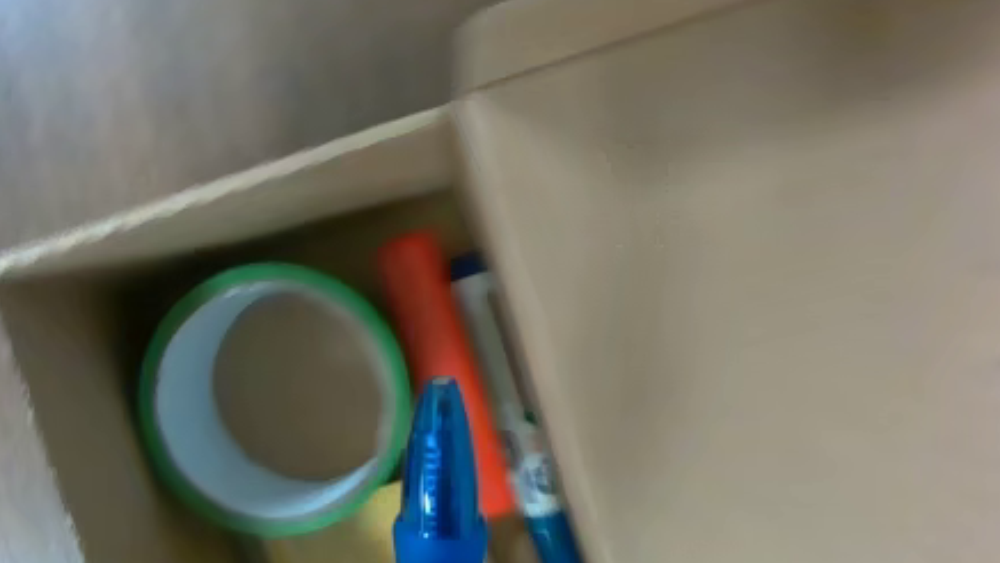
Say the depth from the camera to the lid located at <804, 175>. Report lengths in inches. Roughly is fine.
7 inches.
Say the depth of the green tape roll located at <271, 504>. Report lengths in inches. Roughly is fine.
10 inches.
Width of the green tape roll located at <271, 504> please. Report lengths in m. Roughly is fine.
0.09 metres.
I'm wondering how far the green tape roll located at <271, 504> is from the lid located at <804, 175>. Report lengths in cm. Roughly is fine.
19 centimetres.
